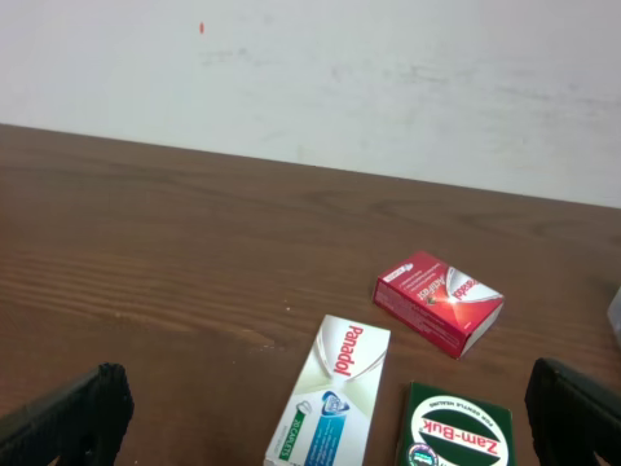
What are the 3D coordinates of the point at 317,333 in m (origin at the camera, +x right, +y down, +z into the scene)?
(0.006, 0.078, 0.328)

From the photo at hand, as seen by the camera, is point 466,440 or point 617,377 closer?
point 466,440

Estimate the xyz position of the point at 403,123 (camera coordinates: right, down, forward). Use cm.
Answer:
(12.6, -14.8, 56.8)

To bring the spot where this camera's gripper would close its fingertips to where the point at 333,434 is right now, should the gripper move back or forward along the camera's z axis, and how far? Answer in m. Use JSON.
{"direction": "forward", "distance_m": 0.139}

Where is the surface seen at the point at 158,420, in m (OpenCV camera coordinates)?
(-0.094, 0.116, 0.261)

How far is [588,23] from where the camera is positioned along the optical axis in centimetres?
48.3

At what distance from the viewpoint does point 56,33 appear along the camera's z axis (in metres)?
0.55

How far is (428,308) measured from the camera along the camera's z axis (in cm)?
32.9

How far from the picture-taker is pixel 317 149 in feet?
1.97

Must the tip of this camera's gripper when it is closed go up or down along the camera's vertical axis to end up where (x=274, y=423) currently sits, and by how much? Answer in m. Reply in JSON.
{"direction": "down", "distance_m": 0.087}

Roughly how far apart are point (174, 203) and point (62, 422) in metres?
0.43

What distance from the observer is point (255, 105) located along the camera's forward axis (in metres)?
0.58

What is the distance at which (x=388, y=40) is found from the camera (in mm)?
515

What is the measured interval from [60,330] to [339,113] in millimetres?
414

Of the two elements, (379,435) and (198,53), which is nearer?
(379,435)

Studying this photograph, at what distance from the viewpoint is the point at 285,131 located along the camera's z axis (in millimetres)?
591

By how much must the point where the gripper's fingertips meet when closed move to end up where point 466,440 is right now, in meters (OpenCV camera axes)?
(0.090, 0.087, 0.145)

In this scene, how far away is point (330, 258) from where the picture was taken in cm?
42.6

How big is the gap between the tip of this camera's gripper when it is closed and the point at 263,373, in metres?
0.22

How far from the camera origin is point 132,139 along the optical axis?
0.62m

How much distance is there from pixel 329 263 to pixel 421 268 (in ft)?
0.30

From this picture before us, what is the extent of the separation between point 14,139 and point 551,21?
722 millimetres

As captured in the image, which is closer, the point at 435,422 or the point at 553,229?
the point at 435,422

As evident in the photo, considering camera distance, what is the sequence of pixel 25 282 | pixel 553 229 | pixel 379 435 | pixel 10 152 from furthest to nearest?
1. pixel 10 152
2. pixel 553 229
3. pixel 25 282
4. pixel 379 435

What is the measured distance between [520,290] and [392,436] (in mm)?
226

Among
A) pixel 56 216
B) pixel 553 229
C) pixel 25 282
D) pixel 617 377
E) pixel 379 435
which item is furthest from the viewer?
pixel 553 229

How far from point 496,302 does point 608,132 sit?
1.212ft
